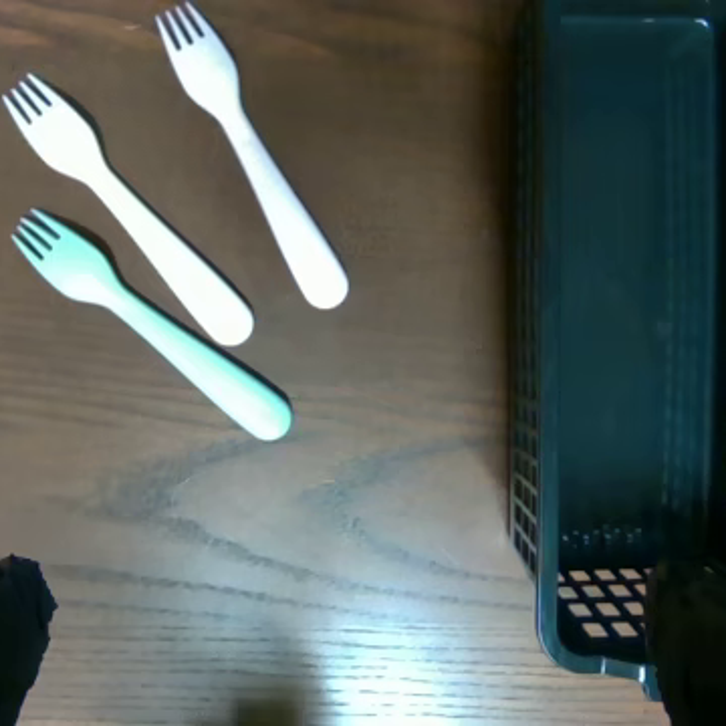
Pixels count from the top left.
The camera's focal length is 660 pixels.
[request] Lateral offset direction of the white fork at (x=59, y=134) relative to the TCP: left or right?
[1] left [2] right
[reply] 1
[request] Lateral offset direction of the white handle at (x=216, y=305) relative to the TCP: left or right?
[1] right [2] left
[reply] 2
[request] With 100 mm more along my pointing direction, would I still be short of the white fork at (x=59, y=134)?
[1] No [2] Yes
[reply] 2
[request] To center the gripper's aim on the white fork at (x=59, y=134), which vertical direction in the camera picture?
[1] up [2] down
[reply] 1
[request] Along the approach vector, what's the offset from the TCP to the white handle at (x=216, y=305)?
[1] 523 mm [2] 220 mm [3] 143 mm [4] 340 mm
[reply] 2
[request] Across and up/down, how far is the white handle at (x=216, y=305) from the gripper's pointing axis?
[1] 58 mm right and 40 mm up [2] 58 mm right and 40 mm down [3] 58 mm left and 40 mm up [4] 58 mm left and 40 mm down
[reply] 4
